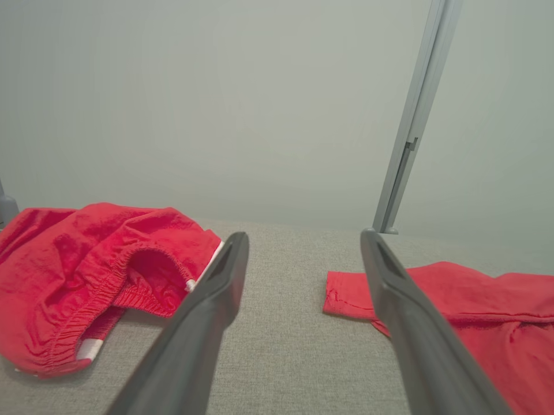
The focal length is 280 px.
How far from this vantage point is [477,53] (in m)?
0.61

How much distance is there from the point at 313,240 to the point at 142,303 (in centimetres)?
25.2

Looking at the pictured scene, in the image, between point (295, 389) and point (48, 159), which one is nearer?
point (295, 389)

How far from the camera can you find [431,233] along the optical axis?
0.80 m

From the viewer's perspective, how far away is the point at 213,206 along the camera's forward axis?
0.78m

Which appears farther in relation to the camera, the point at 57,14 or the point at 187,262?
the point at 57,14

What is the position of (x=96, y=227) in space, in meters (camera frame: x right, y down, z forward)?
(-0.172, 0.020, 0.291)

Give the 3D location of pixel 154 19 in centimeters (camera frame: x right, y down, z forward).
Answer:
(-24.9, -38.7, 61.8)

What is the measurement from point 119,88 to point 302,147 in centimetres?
42.9

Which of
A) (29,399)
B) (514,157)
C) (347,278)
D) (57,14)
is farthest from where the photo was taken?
(514,157)

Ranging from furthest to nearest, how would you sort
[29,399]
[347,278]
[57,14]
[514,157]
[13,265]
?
[514,157] > [57,14] > [347,278] > [13,265] > [29,399]

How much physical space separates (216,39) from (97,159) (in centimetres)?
40.3

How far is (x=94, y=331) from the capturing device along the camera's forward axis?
0.23 metres

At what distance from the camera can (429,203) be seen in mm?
760

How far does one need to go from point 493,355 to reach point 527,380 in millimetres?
27

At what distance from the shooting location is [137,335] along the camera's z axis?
244mm

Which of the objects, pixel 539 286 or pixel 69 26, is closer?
pixel 539 286

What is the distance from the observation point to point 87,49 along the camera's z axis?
25.33 inches

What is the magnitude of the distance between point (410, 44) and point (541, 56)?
33.4 cm

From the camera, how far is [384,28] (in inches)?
23.62

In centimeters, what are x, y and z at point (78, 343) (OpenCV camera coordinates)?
(-14.9, 10.3, 22.3)

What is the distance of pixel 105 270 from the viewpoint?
257mm

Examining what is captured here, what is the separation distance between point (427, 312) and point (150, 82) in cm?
74.1
